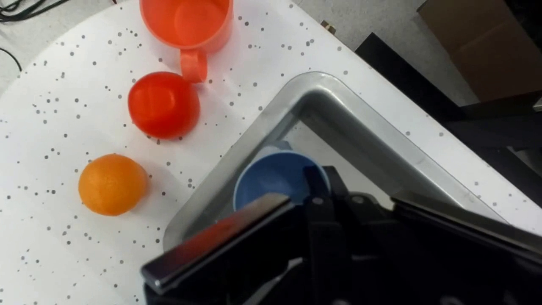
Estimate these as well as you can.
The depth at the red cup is 22.4cm.
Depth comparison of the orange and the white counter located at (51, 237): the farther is the white counter.
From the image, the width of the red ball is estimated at 4.5cm.
